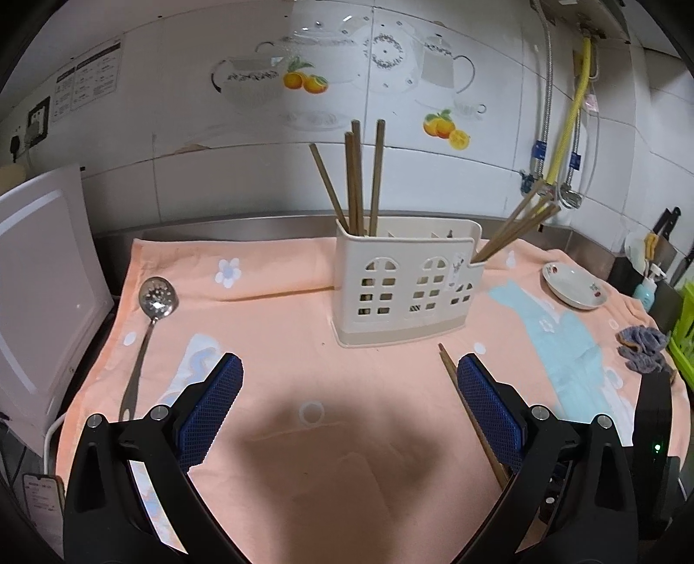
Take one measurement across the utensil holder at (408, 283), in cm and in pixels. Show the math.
Physical size ≈ 15.4 cm
Edge pixels: (408, 217), (408, 340)
Apparent size = 340 - 217 = 123 px
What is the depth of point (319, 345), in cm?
31.5
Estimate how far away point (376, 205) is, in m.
0.24
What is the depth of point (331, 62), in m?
0.29
